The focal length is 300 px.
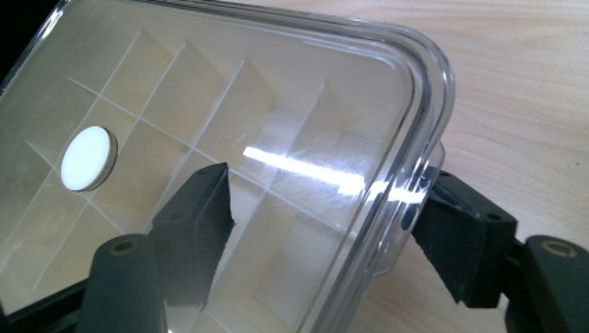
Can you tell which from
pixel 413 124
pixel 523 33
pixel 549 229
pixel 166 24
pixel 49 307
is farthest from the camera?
pixel 166 24

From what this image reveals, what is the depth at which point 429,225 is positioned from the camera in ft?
0.28

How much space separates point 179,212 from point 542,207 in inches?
6.50

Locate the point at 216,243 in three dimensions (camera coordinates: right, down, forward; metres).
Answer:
(-0.021, 0.021, 0.082)

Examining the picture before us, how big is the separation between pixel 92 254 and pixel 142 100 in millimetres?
116

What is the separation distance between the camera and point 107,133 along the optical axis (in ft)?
0.51

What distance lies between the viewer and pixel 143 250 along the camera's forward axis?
0.206 ft

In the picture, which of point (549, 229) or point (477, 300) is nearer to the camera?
point (477, 300)

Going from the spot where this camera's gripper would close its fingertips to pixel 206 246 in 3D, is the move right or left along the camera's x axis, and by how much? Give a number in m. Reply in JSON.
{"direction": "left", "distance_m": 0.031}

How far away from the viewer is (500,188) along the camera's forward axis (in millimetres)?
154

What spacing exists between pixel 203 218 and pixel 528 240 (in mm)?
73

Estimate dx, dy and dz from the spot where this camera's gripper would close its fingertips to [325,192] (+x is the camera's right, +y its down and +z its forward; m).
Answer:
(0.011, 0.010, 0.072)

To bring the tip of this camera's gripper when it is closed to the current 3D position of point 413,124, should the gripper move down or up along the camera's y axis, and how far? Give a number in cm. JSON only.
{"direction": "up", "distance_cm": 2.0}

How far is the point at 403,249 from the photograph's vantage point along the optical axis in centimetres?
16.0

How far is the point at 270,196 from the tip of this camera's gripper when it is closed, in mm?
47

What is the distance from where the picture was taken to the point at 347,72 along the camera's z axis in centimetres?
13.7

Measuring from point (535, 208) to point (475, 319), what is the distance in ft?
0.20

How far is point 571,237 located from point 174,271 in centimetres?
16.9

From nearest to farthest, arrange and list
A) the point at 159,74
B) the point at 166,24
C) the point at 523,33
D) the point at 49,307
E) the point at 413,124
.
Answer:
the point at 49,307 → the point at 413,124 → the point at 523,33 → the point at 166,24 → the point at 159,74

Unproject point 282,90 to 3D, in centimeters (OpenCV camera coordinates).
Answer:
(-0.7, -4.8, 19.6)

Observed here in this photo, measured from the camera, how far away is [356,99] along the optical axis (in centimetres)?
15.4

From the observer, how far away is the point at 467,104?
17.3 cm

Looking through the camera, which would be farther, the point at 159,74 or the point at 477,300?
the point at 159,74

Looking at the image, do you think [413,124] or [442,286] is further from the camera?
[442,286]

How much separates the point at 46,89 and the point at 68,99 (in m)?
0.02

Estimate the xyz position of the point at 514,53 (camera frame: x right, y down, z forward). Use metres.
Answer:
(0.126, -0.064, 0.171)

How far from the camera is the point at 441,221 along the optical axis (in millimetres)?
79
